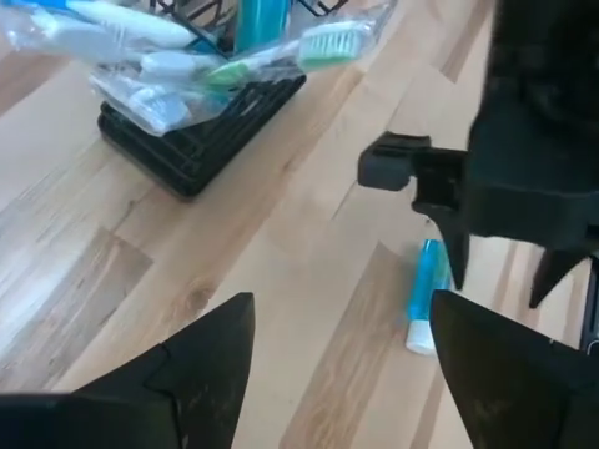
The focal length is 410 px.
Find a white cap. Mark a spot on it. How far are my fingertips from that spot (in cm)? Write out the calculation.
Where the fingertips would meet: at (348, 299), depth ≈ 11.0 cm
White cap: at (421, 344), depth ≈ 32.0 cm
Ahead = object depth - fingertip depth = 32.0 - 11.0 = 21.0 cm
Right of the fingertips ≈ 7.7 cm
Down from the fingertips ≈ 7.3 cm
Distance = √(ahead² + right² + down²) = √(21.0² + 7.7² + 7.3²) = 23.5 cm
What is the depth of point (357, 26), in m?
0.17
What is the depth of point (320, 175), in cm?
33.6
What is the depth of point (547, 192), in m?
0.15
